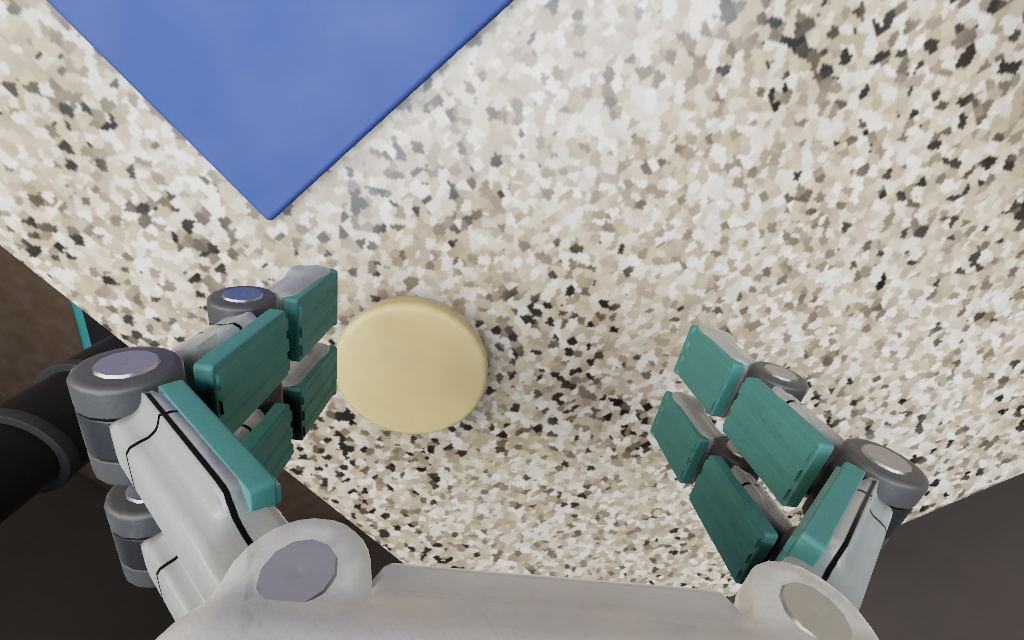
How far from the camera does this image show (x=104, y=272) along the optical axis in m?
0.181

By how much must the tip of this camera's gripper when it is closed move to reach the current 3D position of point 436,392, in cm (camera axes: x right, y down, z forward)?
(-3.5, 2.1, 4.9)

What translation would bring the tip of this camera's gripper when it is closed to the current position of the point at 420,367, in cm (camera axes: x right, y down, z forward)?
(-4.2, 0.8, 4.3)

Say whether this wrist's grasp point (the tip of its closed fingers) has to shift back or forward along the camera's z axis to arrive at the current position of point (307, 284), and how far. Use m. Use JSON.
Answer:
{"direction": "back", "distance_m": 0.032}

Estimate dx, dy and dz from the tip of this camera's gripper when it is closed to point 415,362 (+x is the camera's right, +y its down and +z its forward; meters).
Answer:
(-0.044, 0.006, 0.042)

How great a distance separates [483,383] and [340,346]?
67 mm

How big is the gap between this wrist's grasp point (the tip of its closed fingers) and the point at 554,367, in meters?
0.066

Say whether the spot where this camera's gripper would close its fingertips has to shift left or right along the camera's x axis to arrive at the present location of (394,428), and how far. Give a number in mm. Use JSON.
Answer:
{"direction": "left", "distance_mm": 58}

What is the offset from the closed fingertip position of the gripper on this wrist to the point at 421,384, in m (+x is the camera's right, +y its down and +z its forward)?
(-0.042, 0.017, 0.047)

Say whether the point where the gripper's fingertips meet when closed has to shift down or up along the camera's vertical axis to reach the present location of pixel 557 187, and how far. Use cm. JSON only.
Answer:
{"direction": "up", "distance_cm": 6.9}

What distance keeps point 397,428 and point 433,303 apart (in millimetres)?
68

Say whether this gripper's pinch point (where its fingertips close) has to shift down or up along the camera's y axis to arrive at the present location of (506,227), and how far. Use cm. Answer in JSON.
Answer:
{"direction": "up", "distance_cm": 5.4}

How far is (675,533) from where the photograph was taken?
0.264 metres

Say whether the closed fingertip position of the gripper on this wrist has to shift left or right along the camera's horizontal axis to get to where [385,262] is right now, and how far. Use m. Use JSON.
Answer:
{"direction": "left", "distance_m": 0.056}

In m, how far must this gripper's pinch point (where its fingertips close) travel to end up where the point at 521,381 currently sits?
0.067

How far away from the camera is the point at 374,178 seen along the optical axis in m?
0.169

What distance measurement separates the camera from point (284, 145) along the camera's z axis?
0.159 metres

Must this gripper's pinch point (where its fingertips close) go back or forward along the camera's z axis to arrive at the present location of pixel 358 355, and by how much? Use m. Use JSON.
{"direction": "forward", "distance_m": 0.040}

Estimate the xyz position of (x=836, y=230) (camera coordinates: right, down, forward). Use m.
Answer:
(0.145, -0.040, 0.185)
